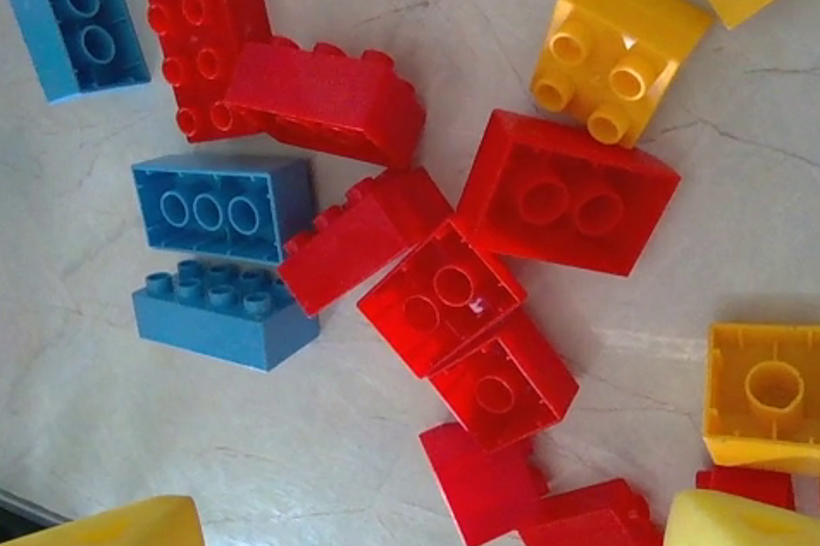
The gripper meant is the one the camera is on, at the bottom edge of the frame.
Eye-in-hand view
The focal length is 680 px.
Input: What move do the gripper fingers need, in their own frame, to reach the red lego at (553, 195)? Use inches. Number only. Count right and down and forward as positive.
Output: [+1.3, -0.6, +3.8]
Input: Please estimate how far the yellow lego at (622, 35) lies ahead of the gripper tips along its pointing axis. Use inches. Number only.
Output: 3.6
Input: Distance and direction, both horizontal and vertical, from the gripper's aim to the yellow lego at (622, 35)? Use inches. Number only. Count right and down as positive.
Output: [+1.7, -2.1]
